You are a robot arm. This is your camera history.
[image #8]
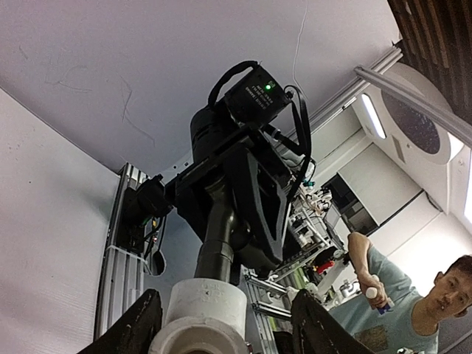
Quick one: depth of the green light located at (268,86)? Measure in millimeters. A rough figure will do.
about 252 millimeters
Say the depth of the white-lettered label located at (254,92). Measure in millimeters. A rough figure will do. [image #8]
about 253 millimeters
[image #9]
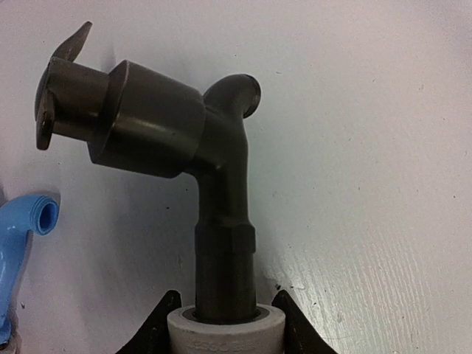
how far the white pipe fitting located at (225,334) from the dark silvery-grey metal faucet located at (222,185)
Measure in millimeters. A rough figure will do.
about 43 millimeters
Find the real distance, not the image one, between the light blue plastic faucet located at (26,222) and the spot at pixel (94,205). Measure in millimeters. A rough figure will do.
about 39 millimeters
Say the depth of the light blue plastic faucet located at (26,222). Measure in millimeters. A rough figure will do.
about 95 millimeters
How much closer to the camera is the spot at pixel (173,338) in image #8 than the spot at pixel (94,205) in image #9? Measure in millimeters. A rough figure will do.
39 millimeters
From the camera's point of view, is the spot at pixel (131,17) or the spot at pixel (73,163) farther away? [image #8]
the spot at pixel (73,163)
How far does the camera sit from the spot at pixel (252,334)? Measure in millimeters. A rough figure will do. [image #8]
about 642 millimeters
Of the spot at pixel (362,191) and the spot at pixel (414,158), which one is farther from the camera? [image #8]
the spot at pixel (362,191)
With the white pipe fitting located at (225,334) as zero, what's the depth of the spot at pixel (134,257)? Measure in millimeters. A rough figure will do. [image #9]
about 49 millimeters
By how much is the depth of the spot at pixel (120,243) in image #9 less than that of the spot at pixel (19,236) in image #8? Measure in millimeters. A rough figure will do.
223 millimeters
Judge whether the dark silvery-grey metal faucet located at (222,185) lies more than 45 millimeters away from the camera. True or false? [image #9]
true
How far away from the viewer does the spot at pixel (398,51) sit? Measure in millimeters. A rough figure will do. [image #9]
about 129 millimeters
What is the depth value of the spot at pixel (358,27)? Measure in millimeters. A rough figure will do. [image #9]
about 135 millimeters
